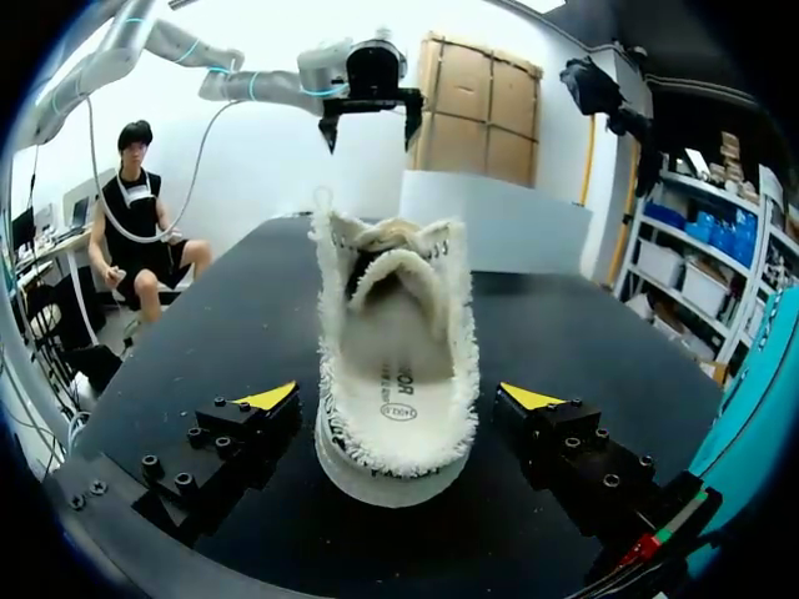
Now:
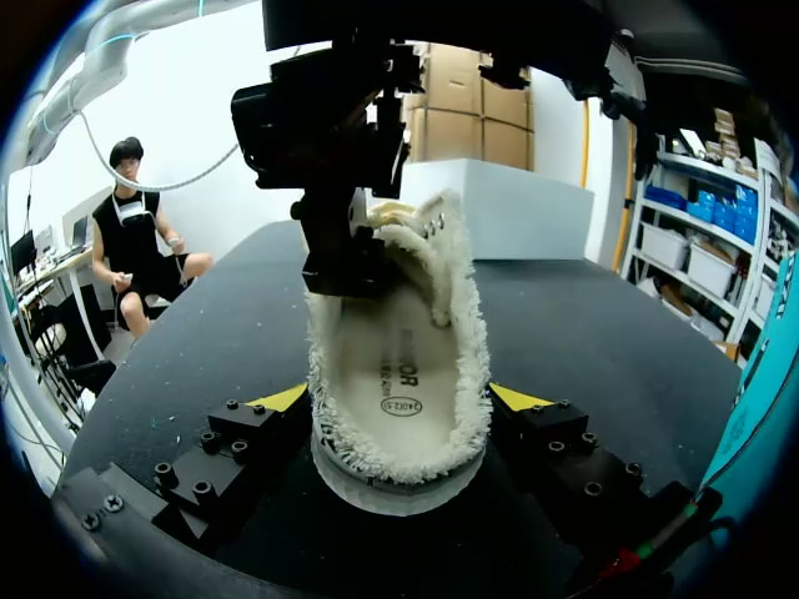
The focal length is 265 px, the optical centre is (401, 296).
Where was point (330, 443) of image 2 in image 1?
[340, 442]
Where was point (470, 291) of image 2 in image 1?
[467, 318]
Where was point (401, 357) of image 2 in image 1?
[400, 368]
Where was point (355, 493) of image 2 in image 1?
[355, 485]
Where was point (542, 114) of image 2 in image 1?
[547, 124]
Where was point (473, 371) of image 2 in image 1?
[465, 388]
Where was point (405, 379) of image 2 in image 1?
[402, 388]
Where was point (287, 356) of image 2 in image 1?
[293, 359]
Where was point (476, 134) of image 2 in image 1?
[480, 140]
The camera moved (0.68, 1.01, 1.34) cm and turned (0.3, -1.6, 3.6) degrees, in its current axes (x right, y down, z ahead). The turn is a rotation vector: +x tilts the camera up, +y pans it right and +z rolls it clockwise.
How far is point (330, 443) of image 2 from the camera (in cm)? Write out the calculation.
Match in image 1: (340, 442)
Lens distortion: too large to triangulate
Depth by eye ≈ 7.2 cm
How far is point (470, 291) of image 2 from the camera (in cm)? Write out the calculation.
Match in image 1: (467, 318)
Lens distortion: small
Corrected for the turn = (467, 318) rotated by (-0.3, 1.6, -3.6) degrees = (476, 315)
Shift in y = 315 − 291 = 24 px
Pixels from centre = 315 − 296 = 19 px
Depth = (focal length × move down − pixels from centre × move ahead) / shift = (265 × 1.01 − 19 × 1.34) / 24 = (267.65 − 25.46) / 24 = 242.19 / 24 = 10.1 cm
